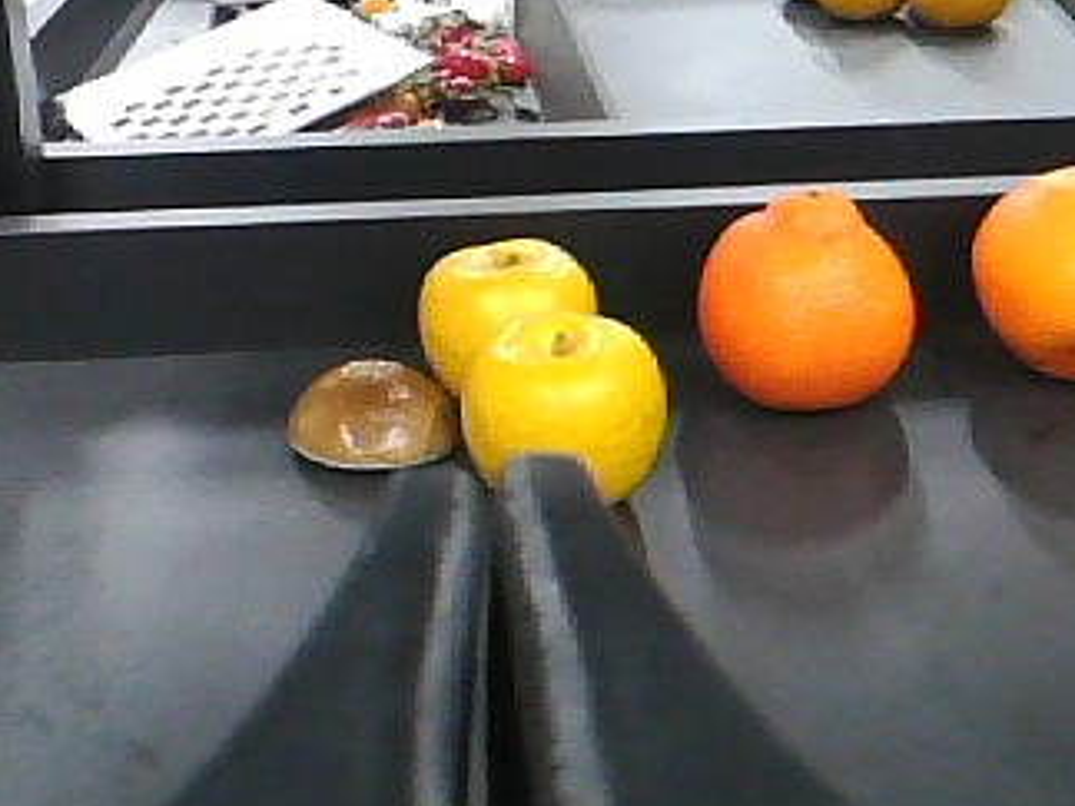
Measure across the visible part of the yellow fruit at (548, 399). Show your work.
Actual size ≈ 7.9 cm
Opposite edges: (467, 386), (663, 419)
Size in pixels = √((663 - 467)² + (419 - 386)²) = 199 px
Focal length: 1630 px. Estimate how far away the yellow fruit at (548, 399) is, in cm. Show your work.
Distance from the camera = focal length · actual size / size in pixels = 1630 · 7.9 / 199 = 64.7 cm
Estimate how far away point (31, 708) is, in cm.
54.7
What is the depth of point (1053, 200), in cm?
73.4
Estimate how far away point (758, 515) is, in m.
0.651
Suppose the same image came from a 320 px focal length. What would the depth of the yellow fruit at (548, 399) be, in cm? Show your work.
Distance from the camera = focal length · actual size / size in pixels = 320 · 7.9 / 199 = 12.7 cm
